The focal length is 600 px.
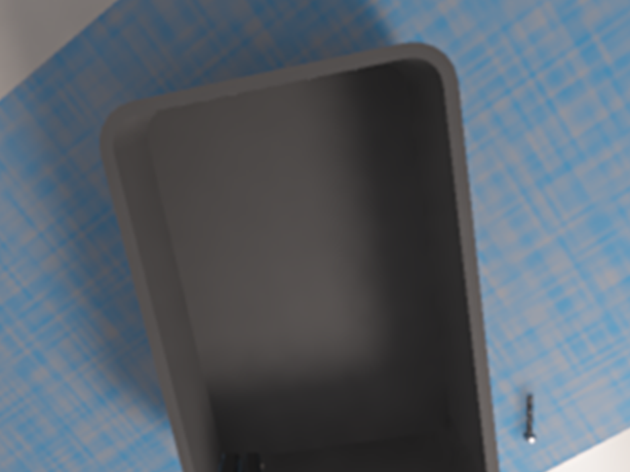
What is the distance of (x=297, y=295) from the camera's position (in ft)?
0.934

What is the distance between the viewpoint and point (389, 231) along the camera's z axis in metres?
0.280

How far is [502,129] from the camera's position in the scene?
27.6 centimetres

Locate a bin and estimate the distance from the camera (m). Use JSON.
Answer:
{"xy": [315, 289], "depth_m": 0.285}

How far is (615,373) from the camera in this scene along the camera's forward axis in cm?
30.8

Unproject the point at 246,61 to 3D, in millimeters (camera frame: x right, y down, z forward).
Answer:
(-31, -75, 261)

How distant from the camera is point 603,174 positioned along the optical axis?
284 mm

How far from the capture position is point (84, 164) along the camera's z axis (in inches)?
10.48

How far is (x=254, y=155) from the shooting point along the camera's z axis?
0.268 metres

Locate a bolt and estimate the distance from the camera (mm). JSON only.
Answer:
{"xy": [529, 420], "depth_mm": 307}

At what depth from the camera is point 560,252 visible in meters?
0.291

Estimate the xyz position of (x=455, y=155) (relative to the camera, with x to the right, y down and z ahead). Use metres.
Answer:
(0.046, -0.027, 0.215)
